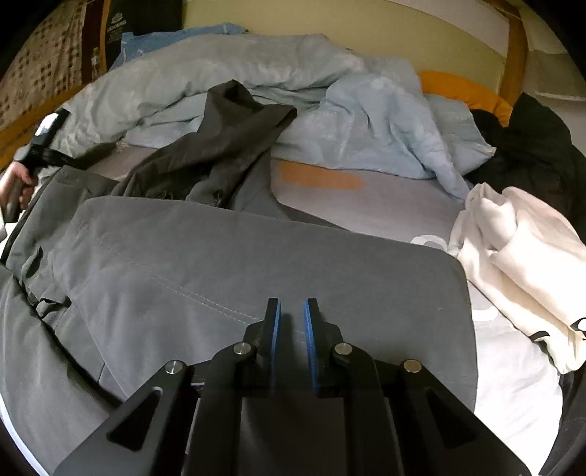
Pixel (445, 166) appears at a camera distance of 32 centimeters.
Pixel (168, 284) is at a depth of 14 centimeters.
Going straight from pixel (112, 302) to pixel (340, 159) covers 36 centimeters.
